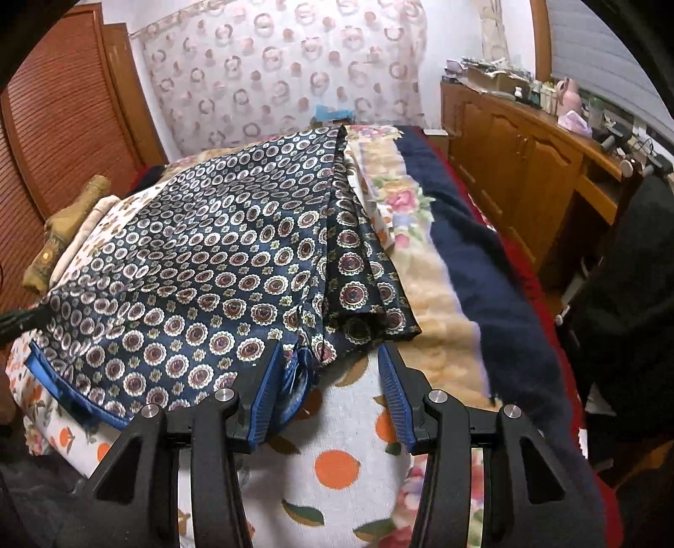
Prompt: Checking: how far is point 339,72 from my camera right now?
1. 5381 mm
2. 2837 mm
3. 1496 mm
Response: 3

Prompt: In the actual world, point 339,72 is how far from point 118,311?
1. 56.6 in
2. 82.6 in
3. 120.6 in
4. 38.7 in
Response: 2

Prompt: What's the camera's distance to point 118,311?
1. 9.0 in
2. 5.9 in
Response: 2

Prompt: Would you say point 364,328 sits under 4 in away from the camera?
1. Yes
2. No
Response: 2

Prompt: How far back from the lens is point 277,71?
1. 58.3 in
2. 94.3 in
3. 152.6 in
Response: 1

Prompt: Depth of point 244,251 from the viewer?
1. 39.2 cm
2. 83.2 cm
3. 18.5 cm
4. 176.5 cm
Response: 3

